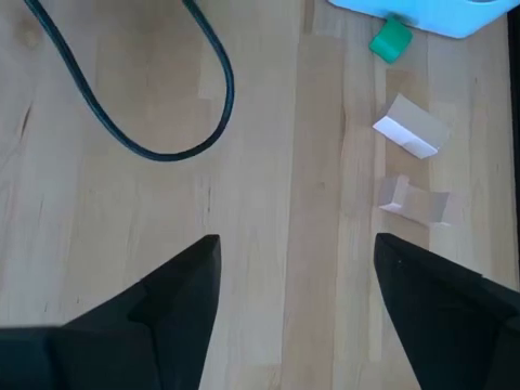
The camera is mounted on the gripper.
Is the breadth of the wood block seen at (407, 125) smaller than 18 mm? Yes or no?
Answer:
No.
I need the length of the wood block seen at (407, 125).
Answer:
About 63 mm.
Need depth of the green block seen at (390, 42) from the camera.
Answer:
About 353 mm.
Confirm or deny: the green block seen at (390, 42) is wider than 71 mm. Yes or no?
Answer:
No.
